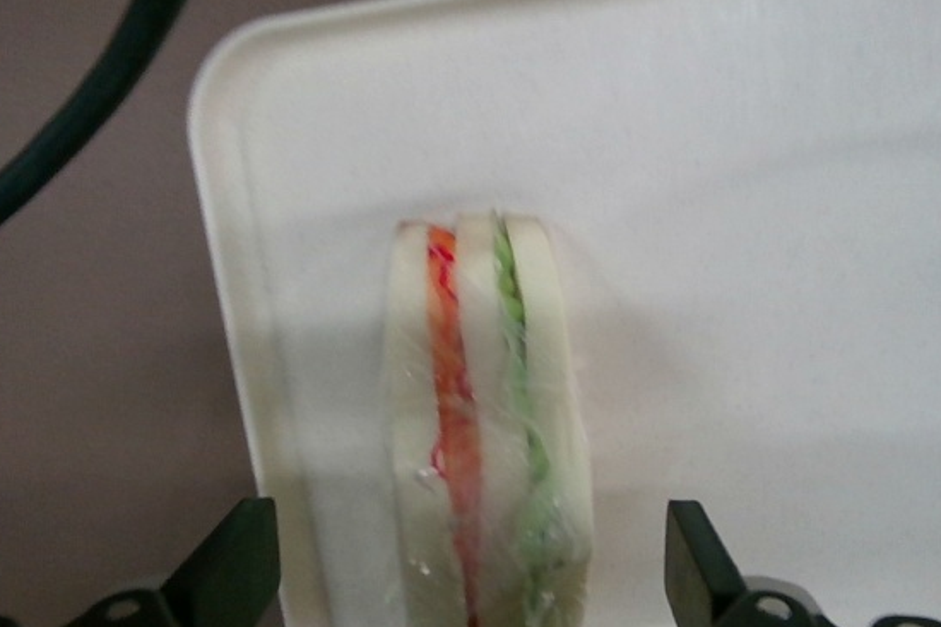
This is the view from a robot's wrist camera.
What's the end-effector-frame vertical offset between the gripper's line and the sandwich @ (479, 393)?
2.8 centimetres up
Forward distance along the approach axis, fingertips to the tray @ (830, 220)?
5.1 centimetres
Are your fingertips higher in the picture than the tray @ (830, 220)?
no
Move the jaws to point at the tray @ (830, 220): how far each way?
10.6 centimetres to the right, 6.8 centimetres up
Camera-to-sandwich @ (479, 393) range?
16.6 centimetres
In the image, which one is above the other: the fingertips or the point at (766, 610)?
the fingertips
